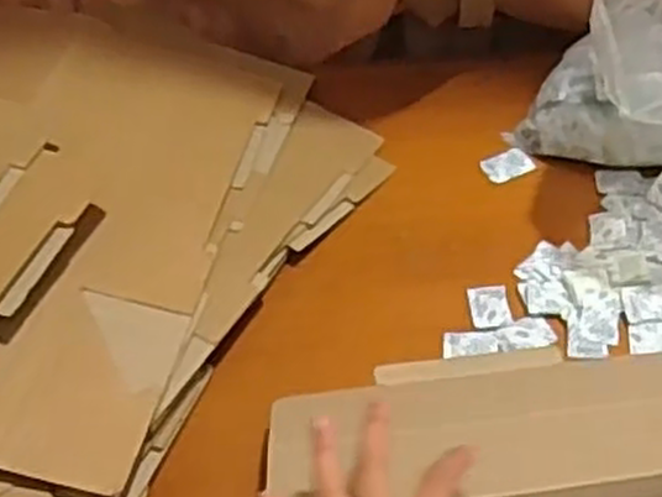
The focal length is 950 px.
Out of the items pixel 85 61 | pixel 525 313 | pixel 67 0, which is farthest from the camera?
pixel 67 0

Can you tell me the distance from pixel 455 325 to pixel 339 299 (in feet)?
0.300

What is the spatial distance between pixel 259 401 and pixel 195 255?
120mm

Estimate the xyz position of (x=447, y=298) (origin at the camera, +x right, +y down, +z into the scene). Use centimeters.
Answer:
(9.2, 3.9, 74.2)

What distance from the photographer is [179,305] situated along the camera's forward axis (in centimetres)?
69.2

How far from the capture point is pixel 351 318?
2.400ft

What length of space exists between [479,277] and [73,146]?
33.1 centimetres

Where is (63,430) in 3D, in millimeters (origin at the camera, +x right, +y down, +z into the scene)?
(-166, 113, 619)

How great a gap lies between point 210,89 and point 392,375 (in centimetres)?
31.9

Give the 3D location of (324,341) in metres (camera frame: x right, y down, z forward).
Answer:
(-0.004, 0.069, 0.718)

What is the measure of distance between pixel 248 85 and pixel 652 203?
363 millimetres

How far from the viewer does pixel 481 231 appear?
778 millimetres

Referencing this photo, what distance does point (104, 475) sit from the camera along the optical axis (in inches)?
23.82

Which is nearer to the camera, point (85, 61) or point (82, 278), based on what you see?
point (82, 278)

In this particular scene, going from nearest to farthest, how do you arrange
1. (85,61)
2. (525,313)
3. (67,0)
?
(525,313) < (85,61) < (67,0)

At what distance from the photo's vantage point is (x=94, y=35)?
0.851 meters

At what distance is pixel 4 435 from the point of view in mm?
606

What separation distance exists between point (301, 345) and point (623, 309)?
0.790 ft

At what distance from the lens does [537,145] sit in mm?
809

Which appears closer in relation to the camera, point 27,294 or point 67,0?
point 27,294

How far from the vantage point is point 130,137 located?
2.535 ft

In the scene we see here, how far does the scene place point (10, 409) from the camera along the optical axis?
2.025ft

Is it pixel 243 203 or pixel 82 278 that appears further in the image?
pixel 243 203
